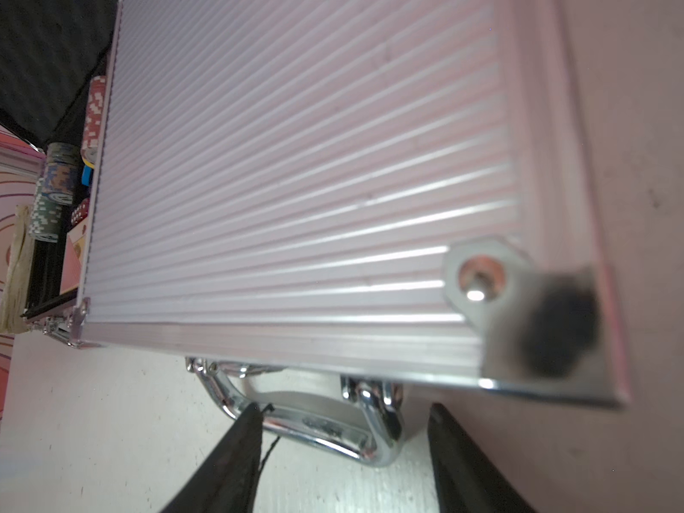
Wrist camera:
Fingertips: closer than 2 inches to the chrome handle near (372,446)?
yes
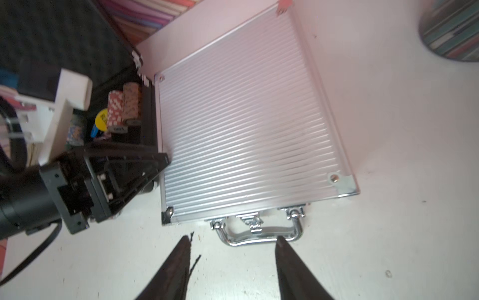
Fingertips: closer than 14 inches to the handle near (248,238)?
yes
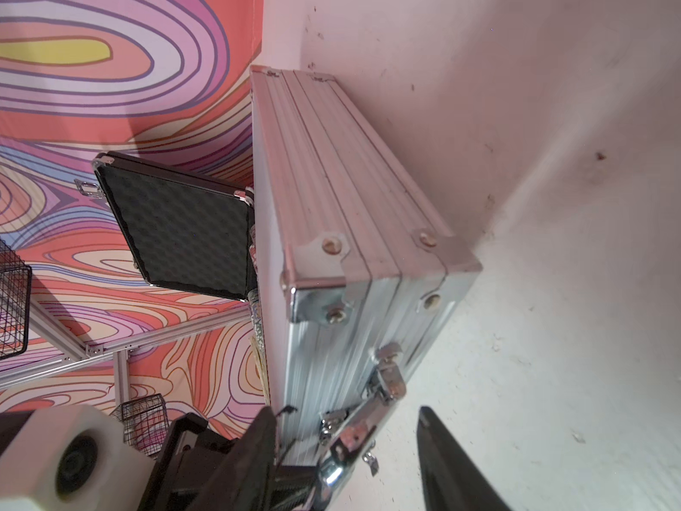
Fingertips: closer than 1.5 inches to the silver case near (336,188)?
no
